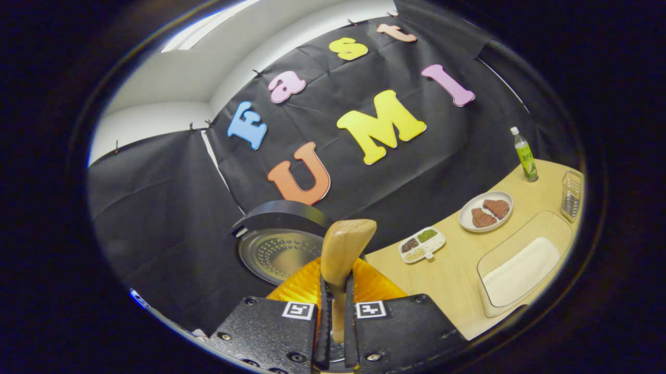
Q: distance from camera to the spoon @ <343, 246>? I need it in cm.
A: 9
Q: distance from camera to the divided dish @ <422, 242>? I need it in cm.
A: 52
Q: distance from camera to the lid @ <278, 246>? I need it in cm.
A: 19
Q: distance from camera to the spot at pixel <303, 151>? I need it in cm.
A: 77
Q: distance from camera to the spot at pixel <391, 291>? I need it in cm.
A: 8
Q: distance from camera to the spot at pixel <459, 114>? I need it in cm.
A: 53
